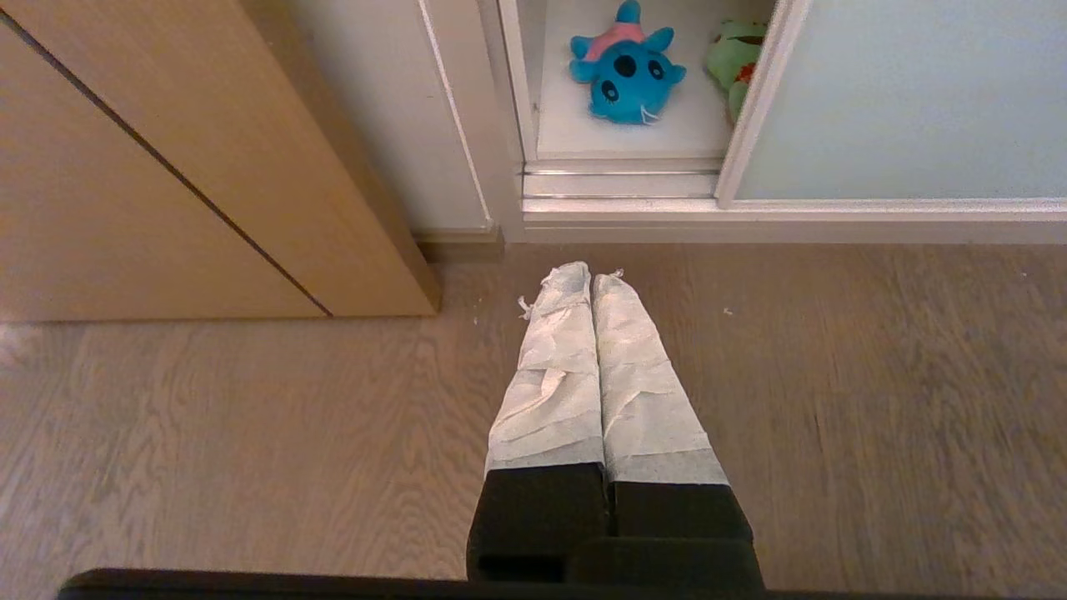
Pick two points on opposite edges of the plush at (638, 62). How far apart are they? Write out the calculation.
Real size ≈ 15.6 cm
Edges: (591, 95), (673, 38)
Apparent size = √((673 - 591)² + (95 - 38)²) = 100 px
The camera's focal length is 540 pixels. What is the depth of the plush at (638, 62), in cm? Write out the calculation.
Depth = focal length × real size / apparent size = 540 × 15.6 / 100 = 84.2 cm
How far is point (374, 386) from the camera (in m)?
0.792
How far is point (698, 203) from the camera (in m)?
0.788
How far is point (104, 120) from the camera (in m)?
0.432
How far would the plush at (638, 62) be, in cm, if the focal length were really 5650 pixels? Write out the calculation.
Depth = focal length × real size / apparent size = 5650 × 15.6 / 100 = 881.4 cm
